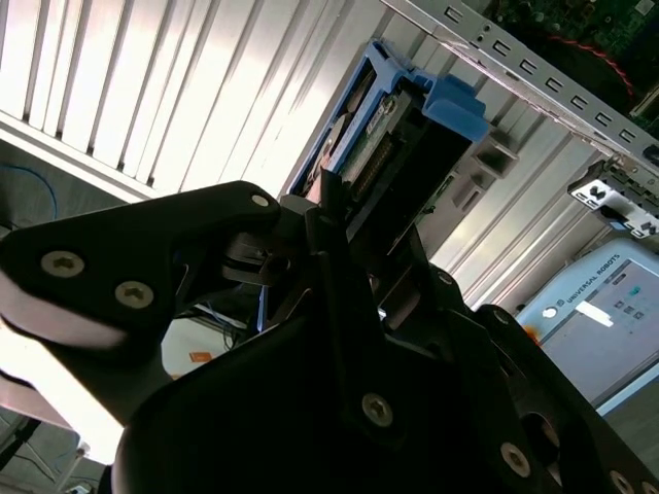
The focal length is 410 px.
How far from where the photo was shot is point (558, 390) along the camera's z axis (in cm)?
9.8

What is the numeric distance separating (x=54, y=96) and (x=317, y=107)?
0.309 m

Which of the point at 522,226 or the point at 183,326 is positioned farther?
the point at 183,326

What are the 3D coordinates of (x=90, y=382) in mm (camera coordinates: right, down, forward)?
(-38, 22, 64)

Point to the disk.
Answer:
(360, 135)

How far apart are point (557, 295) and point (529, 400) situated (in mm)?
475

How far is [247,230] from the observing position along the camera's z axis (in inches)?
4.05

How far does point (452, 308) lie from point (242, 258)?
58 millimetres

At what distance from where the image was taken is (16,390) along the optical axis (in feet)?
0.254

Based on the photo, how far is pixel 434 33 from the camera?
39.1 cm

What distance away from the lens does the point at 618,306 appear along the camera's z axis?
1.692ft

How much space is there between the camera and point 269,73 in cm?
44.1

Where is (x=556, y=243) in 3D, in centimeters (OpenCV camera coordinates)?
(28.6, -0.2, 50.8)

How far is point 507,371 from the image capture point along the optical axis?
0.104 m

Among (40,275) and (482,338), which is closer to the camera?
(40,275)

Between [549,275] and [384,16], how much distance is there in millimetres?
377

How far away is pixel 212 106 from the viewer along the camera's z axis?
461 mm

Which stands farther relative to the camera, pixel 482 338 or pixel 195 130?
pixel 195 130
